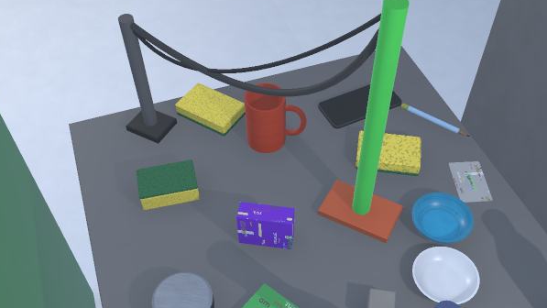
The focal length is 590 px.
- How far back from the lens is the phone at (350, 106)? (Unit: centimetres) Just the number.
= 110.2
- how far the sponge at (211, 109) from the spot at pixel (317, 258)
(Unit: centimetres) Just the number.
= 35.2
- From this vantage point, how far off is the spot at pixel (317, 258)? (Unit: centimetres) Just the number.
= 89.5
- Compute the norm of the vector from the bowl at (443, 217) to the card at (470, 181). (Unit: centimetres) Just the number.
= 9.7
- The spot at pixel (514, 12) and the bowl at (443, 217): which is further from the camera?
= spot at pixel (514, 12)
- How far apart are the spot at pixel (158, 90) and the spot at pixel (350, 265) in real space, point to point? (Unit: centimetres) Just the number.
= 132.4
